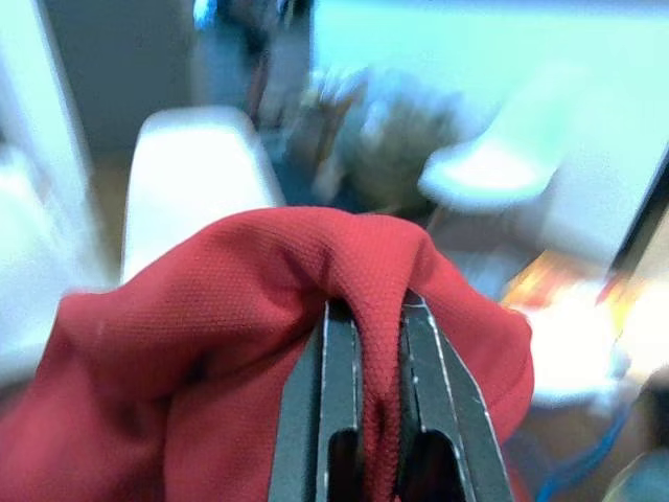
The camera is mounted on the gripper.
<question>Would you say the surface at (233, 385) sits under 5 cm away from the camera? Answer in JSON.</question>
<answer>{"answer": false}</answer>
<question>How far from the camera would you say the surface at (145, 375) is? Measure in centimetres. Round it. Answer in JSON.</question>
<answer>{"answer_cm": 11}</answer>
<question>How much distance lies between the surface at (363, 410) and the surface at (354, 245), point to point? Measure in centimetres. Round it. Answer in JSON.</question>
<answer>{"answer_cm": 3}</answer>
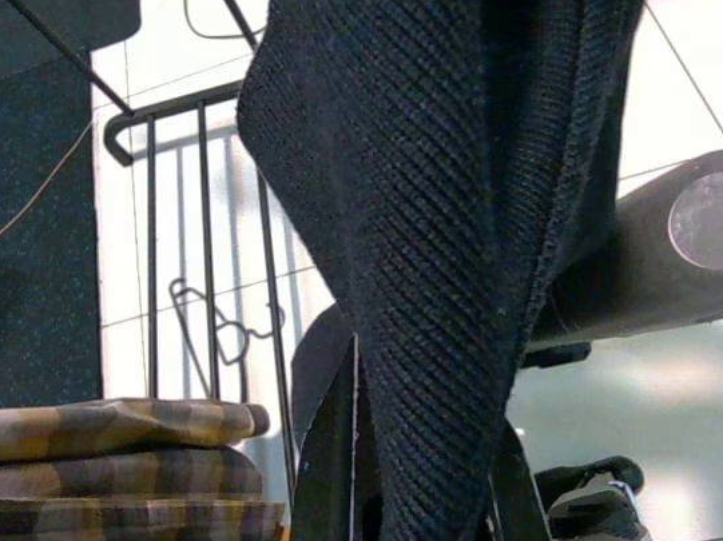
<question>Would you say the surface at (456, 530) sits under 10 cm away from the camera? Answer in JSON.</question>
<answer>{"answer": true}</answer>
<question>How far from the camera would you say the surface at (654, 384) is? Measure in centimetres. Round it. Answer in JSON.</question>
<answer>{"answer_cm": 77}</answer>
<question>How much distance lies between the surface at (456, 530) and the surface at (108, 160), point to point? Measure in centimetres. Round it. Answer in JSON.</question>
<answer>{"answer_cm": 125}</answer>
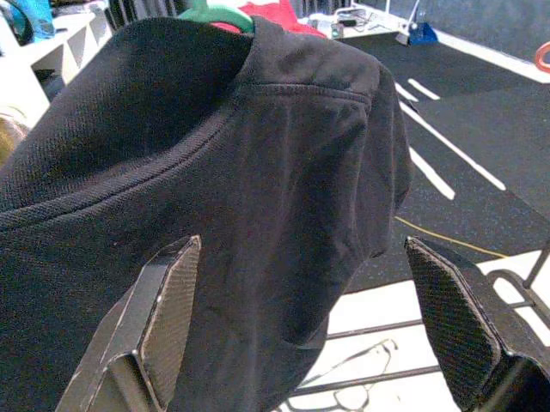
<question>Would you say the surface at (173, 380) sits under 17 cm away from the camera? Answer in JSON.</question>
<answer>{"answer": true}</answer>
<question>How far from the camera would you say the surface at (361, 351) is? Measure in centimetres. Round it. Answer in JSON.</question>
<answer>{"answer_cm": 88}</answer>
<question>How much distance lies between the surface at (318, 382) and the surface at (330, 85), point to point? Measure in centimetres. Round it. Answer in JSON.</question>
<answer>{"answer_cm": 83}</answer>
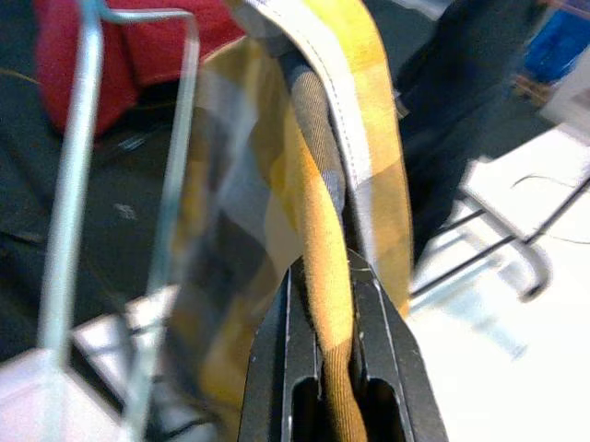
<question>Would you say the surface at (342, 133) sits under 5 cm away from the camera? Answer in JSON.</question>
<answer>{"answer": false}</answer>
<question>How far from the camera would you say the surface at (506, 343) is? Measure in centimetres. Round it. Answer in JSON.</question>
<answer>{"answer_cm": 92}</answer>
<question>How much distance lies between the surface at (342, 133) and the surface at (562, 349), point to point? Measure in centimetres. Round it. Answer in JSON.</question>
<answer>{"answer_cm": 109}</answer>
